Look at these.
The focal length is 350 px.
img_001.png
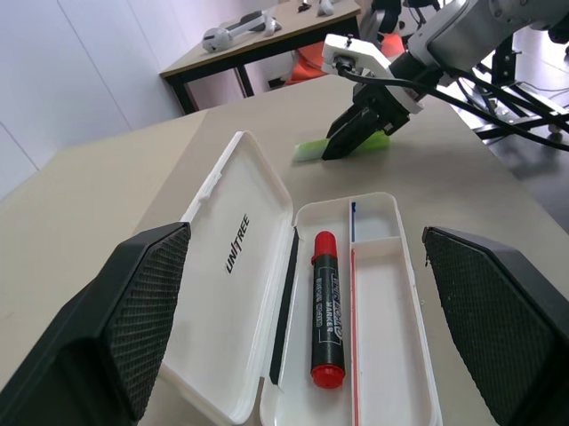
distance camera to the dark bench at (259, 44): 50 inches
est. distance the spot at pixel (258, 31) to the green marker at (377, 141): 49 inches
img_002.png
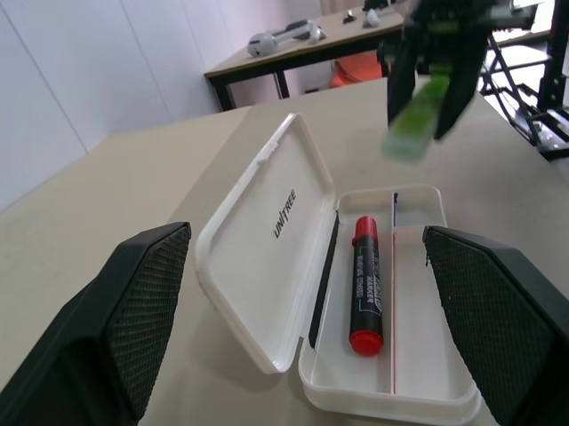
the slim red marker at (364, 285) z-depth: 9 inches
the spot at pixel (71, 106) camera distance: 30 inches
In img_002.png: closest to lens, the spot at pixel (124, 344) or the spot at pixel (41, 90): the spot at pixel (124, 344)
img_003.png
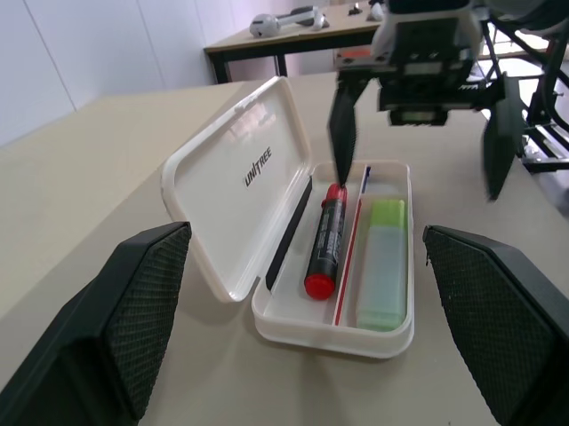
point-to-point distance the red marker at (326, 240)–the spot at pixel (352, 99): 4 inches
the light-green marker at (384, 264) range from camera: 8 inches
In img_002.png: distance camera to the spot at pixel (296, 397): 7 inches
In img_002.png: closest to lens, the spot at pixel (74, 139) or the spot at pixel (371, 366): the spot at pixel (371, 366)
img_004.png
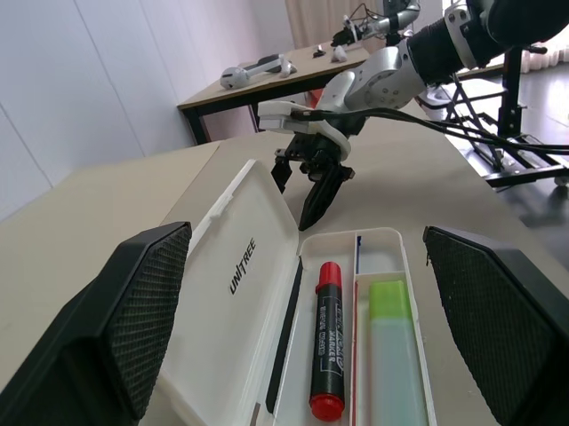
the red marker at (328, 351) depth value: 8 inches
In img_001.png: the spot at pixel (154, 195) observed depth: 19 inches
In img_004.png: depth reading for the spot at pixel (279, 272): 12 inches
